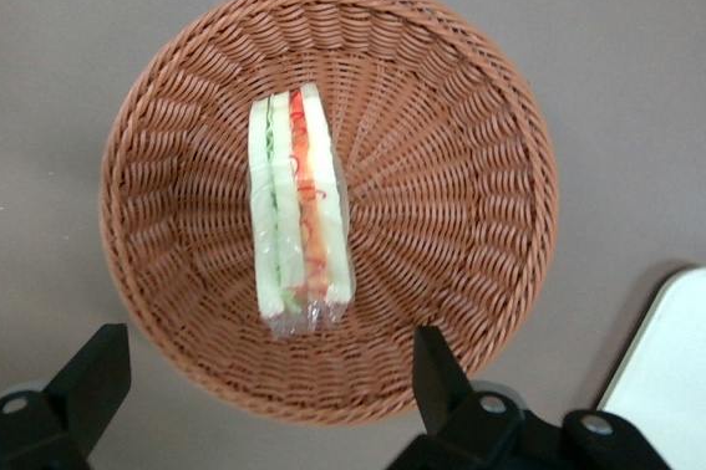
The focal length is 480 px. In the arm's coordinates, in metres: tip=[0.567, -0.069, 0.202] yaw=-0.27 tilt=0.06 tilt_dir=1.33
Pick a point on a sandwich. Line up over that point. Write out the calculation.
Sandwich: pixel (298, 210)
Where the gripper would land: (286, 264)
Gap right in the image ≈ 0.006 m
Gap up in the image ≈ 0.023 m
Image right, in the arm's axes = (cos(yaw), sin(yaw)) = (cos(-0.27), sin(-0.27)) = (0.964, -0.267)
Image up, in the arm's axes = (-sin(yaw), cos(yaw)) = (0.267, 0.964)
Move = gap right · image right + gap up · image up = 0.006 · (0.964, -0.267) + 0.023 · (0.267, 0.964) = (0.012, 0.021) m
Target = tip + move = (0.567, -0.069) + (0.012, 0.021) = (0.579, -0.048) m
Length of the move = √(0.012² + 0.021²) = 0.024 m
Lined up before the move (within 0.02 m)? 0.024 ≥ 0.02, so no
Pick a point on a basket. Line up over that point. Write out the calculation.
Basket: pixel (457, 97)
Where the gripper would land: (286, 264)
Gap right in the image ≈ 0.114 m
Gap up in the image ≈ 0.087 m
Image right, in the arm's axes = (cos(yaw), sin(yaw)) = (cos(-0.27), sin(-0.27)) = (0.964, -0.267)
Image up, in the arm's axes = (-sin(yaw), cos(yaw)) = (0.267, 0.964)
Move = gap right · image right + gap up · image up = 0.114 · (0.964, -0.267) + 0.087 · (0.267, 0.964) = (0.133, 0.053) m
Target = tip + move = (0.567, -0.069) + (0.133, 0.053) = (0.700, -0.016) m
Length of the move = √(0.133² + 0.053²) = 0.143 m
Lined up before the move (within 0.02 m)? 0.143 ≥ 0.02, so no
